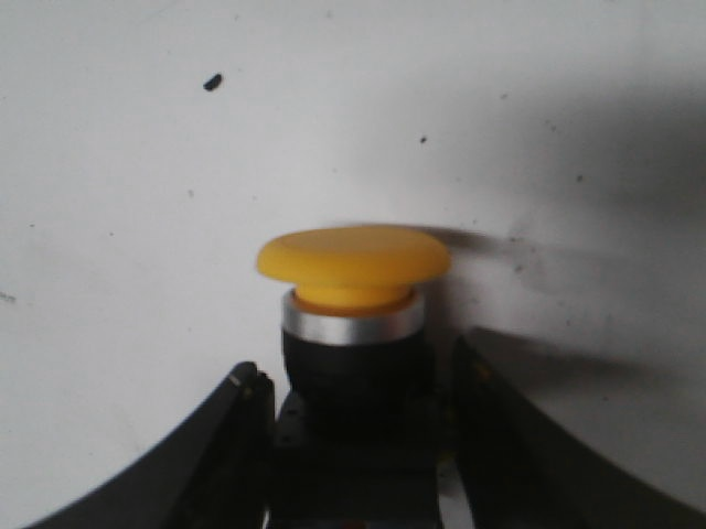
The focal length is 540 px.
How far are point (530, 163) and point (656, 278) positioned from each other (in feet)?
0.11

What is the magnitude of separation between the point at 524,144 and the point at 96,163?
0.412 feet

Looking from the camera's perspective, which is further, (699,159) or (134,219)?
(134,219)

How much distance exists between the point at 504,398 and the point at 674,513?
0.03 m

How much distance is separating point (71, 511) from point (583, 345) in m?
0.10

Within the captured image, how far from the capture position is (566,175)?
11.5 centimetres

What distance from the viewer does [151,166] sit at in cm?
15.9

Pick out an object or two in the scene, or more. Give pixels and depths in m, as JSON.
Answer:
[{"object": "button", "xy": [353, 265], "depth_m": 0.101}]

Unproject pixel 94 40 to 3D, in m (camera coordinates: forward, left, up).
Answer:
(0.162, 0.075, 0.062)

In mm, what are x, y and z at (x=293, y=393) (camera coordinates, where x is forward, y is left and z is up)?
(118, 12, -31)

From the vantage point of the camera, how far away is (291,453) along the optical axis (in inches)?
3.94

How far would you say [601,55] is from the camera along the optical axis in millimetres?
110

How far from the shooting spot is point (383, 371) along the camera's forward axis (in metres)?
0.10

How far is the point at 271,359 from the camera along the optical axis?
0.494 feet

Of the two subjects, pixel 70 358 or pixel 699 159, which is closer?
pixel 699 159

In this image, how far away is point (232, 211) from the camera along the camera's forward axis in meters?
0.15

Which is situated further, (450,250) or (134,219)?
(134,219)

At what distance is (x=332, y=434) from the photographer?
0.10m
